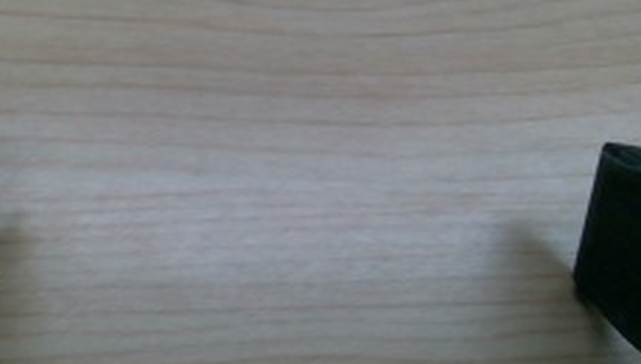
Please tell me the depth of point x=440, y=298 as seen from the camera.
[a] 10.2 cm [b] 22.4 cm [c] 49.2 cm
[a] 10.2 cm
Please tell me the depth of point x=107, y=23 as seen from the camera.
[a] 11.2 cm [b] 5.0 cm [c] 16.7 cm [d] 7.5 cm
[a] 11.2 cm
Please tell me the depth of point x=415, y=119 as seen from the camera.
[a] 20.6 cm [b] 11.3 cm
[b] 11.3 cm
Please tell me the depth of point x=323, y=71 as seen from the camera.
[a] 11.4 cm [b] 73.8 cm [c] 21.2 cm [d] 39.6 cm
[a] 11.4 cm
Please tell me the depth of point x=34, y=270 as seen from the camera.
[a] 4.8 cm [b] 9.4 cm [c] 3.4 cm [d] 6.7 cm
[b] 9.4 cm
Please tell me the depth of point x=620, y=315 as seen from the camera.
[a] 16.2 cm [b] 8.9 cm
[b] 8.9 cm
